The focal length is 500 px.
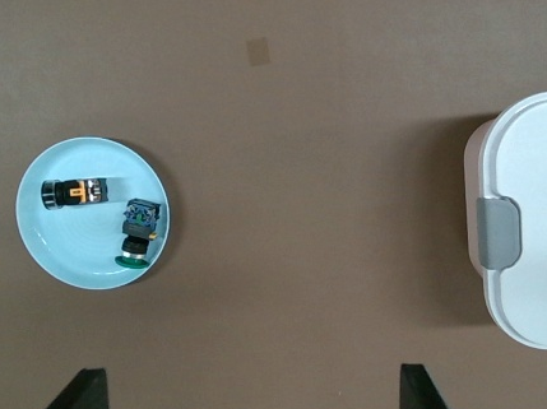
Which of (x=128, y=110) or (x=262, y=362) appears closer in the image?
(x=128, y=110)

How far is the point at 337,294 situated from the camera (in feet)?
1.995

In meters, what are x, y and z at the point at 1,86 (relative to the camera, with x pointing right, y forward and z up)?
(-0.323, 0.590, 0.142)

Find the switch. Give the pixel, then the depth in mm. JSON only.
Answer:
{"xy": [82, 190], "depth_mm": 566}

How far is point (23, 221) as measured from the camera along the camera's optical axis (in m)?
0.599

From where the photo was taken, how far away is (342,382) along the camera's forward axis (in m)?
0.627

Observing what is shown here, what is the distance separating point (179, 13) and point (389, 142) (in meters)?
0.285

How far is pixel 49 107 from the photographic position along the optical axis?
59.1 centimetres

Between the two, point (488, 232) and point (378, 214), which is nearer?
point (488, 232)

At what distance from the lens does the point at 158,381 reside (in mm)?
642

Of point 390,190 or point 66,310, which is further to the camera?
point 66,310

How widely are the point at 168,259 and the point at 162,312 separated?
0.229 ft

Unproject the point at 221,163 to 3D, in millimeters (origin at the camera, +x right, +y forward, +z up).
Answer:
(-62, 589, 49)

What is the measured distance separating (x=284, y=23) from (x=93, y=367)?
1.606 ft

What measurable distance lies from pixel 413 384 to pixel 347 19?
0.494m

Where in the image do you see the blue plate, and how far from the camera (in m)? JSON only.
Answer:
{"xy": [69, 245], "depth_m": 0.616}

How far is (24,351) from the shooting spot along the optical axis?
64.6 centimetres

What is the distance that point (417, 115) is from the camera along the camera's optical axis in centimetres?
56.5

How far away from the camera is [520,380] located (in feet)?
2.007
